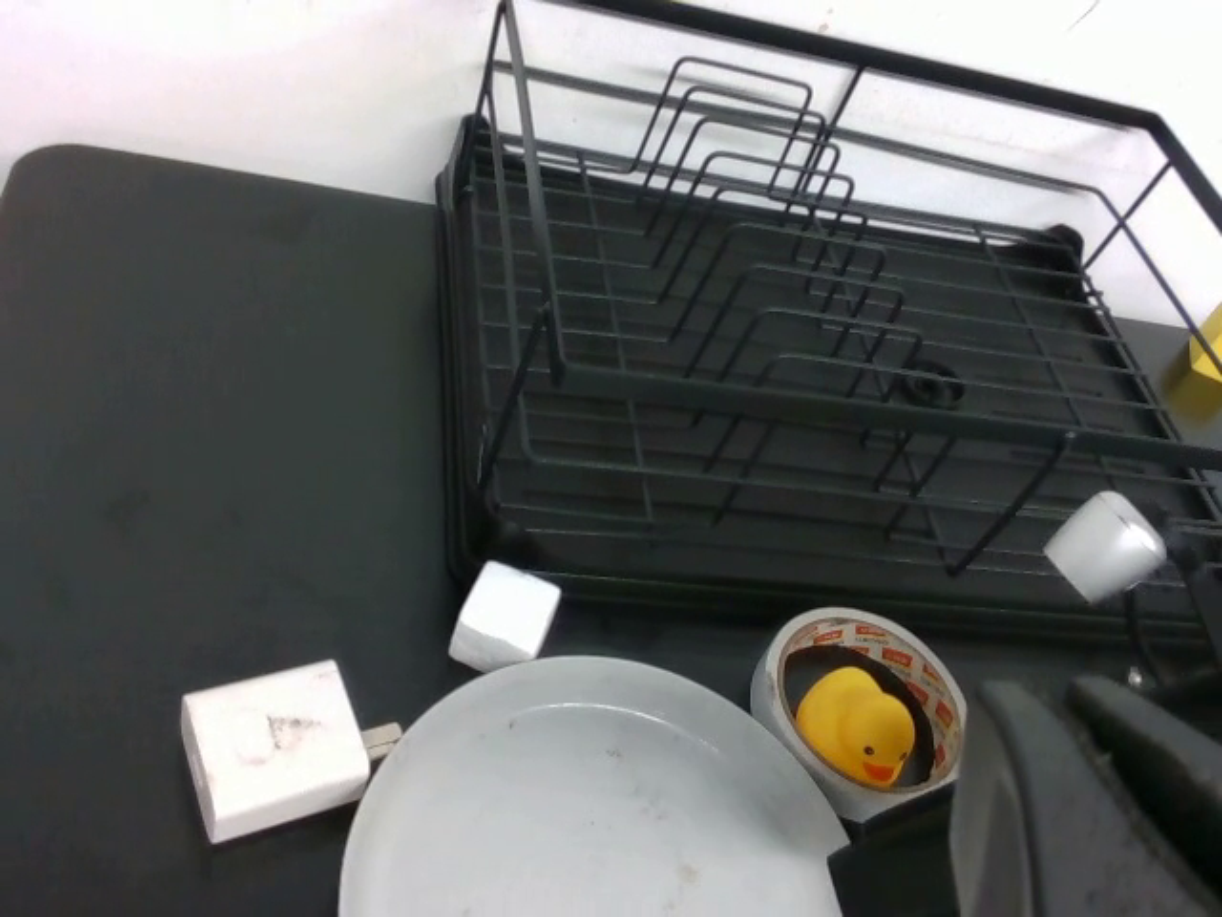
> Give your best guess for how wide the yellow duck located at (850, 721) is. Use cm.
4.9 cm
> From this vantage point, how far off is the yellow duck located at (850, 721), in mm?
477 mm
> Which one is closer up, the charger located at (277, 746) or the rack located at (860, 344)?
the charger
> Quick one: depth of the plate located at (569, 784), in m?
0.444 m
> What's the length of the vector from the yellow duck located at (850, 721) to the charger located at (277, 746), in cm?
22.8 cm
